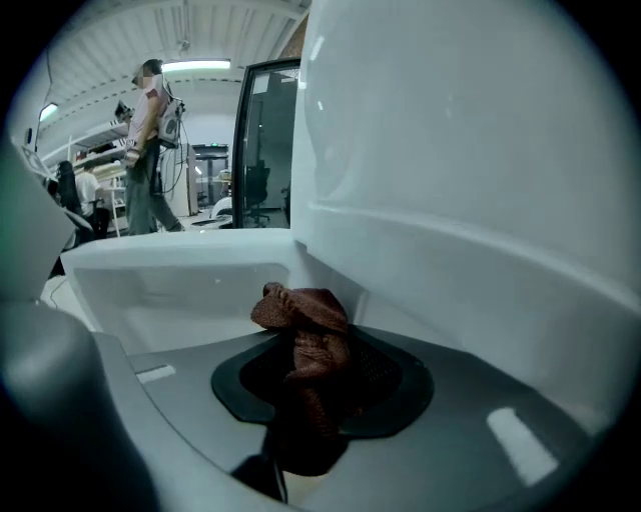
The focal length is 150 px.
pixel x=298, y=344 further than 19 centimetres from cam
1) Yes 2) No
2
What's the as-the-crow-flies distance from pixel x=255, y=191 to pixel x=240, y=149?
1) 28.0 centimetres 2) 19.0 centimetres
2
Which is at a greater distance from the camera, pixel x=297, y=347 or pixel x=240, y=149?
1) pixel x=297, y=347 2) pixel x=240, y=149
2
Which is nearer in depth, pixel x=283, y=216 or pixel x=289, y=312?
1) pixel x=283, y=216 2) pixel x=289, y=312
2
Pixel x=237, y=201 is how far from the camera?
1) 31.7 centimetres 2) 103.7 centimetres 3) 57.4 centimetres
3
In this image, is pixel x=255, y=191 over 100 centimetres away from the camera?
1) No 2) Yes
1
